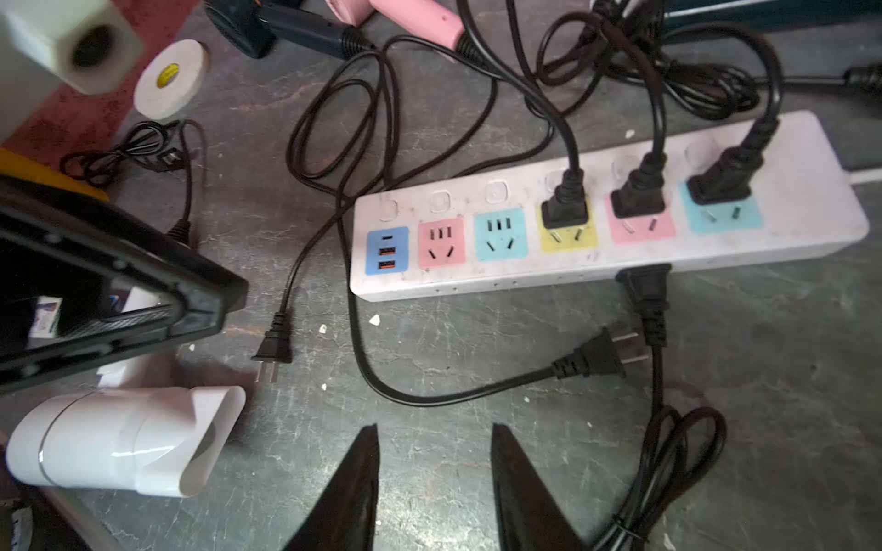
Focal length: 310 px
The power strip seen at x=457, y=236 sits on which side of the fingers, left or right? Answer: Right
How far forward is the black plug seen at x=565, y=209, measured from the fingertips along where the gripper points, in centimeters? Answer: 12.0 centimeters
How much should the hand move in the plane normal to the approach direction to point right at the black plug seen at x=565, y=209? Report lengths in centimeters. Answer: Right: 7.6 centimeters, up: 3.5 centimeters
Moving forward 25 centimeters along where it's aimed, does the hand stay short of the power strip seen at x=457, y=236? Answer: No
